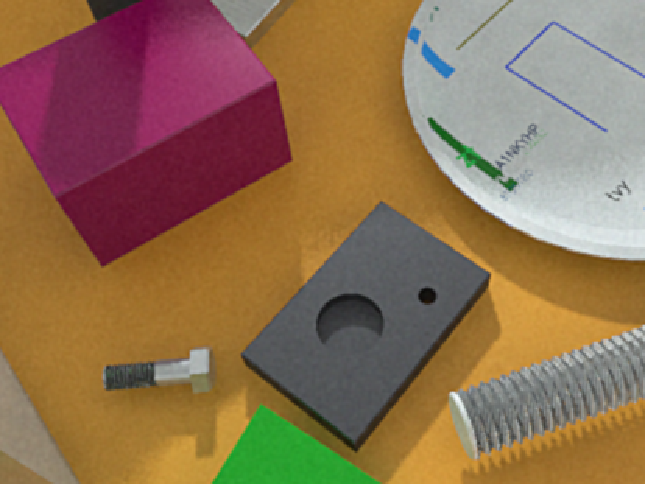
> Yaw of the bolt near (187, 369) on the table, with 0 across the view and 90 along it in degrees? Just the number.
3
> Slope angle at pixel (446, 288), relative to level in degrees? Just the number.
0
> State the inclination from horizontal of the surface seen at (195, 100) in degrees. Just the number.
0
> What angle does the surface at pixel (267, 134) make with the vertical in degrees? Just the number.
0
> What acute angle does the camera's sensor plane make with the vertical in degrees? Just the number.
61
